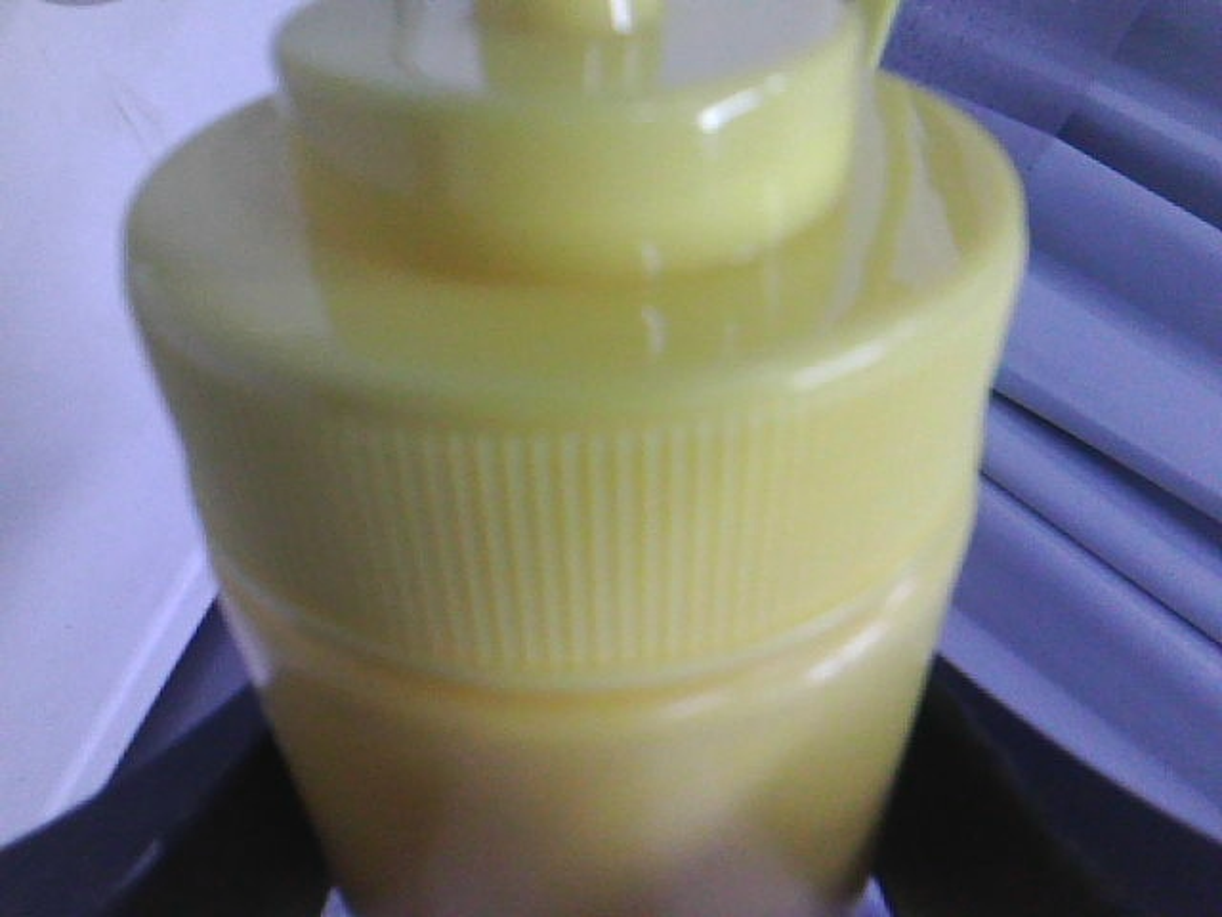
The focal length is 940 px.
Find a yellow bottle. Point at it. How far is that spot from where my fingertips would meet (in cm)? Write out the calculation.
Where the fingertips would meet: at (629, 694), depth ≈ 11.7 cm
Yellow bottle: at (575, 325), depth ≈ 5.4 cm
Forward = object depth − fingertip depth = 5.4 − 11.7 = -6.3 cm
Right of the fingertips ≈ -0.5 cm
Down from the fingertips ≈ -3.8 cm
Distance = √(forward² + right² + down²) = √((-6.3)² + (-0.5)² + (-3.8)²) = 7.4 cm
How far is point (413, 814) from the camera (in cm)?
6.7
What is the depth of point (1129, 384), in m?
0.80
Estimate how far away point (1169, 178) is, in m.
0.82
